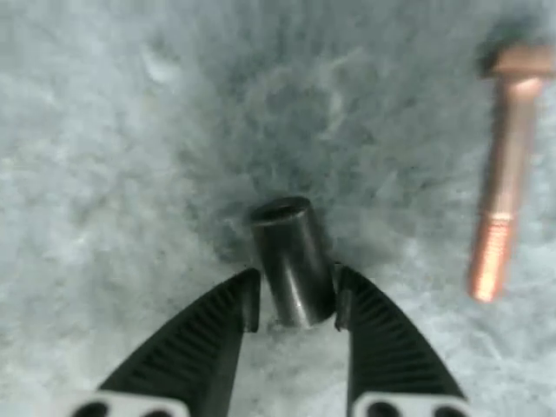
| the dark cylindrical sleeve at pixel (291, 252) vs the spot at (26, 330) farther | The spot at (26, 330). |
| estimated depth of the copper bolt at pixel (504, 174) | 11.0 cm. |
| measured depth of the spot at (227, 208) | 11.6 cm. |
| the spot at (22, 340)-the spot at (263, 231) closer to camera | The spot at (263, 231). |
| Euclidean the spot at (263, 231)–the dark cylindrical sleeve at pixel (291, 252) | 0.9 cm. |
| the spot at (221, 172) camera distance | 11.3 cm. |
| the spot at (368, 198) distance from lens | 11.5 cm. |
